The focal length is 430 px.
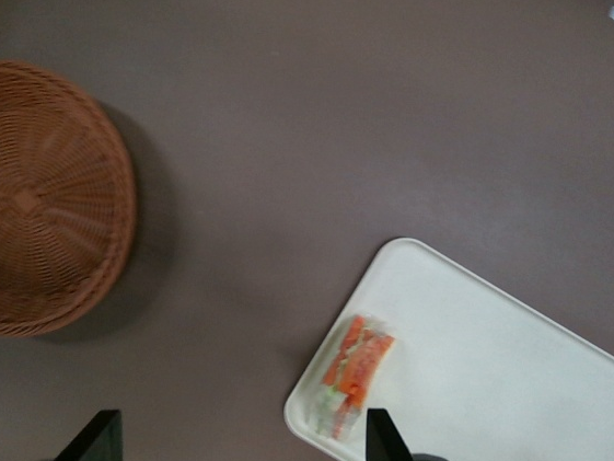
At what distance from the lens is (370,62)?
461 mm

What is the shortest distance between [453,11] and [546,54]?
10.6 cm

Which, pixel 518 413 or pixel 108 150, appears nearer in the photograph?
pixel 108 150

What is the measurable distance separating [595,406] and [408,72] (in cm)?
41.7

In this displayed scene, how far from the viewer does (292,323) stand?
0.483m

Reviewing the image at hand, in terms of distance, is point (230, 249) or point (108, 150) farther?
point (230, 249)

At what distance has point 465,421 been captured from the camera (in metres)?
0.470

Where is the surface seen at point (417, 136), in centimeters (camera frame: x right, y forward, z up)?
(11.9, 46.1, 10.1)

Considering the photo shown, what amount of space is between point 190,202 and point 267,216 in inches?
3.52

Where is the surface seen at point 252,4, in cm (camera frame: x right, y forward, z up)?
(-6.0, 46.8, 24.6)

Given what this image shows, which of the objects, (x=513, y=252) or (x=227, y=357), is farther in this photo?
(x=227, y=357)

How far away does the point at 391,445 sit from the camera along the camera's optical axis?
0.113 meters

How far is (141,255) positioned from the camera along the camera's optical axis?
0.491 m

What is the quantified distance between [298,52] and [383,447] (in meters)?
0.437

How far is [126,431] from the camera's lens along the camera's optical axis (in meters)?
0.506

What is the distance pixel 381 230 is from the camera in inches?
18.48

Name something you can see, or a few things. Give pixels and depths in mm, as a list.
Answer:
- sandwich (354,370): 404 mm
- tray (520,381): 464 mm
- basket (27,195): 483 mm

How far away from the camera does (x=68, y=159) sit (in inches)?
18.82
